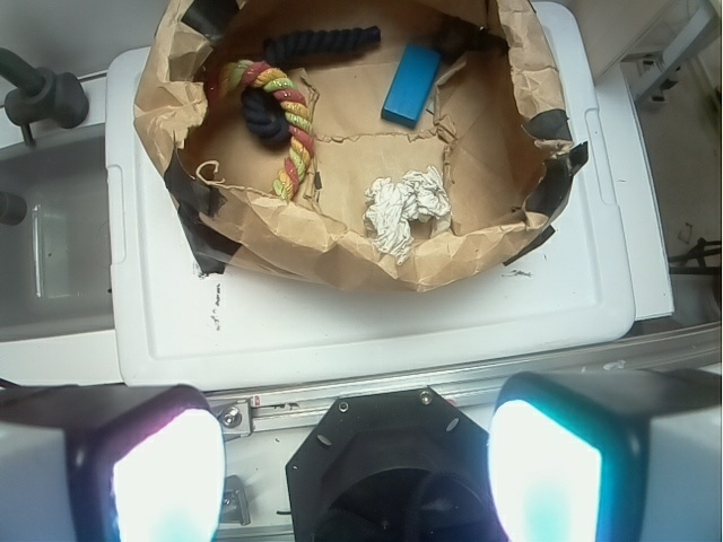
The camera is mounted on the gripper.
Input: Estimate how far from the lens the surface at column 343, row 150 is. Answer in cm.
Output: roughly 28.6 centimetres
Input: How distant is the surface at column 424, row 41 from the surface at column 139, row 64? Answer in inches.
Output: roughly 9.3 inches
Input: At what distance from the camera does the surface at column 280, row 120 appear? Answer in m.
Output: roughly 0.265 metres
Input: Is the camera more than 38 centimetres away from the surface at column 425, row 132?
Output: no
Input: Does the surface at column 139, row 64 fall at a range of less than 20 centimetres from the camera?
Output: no
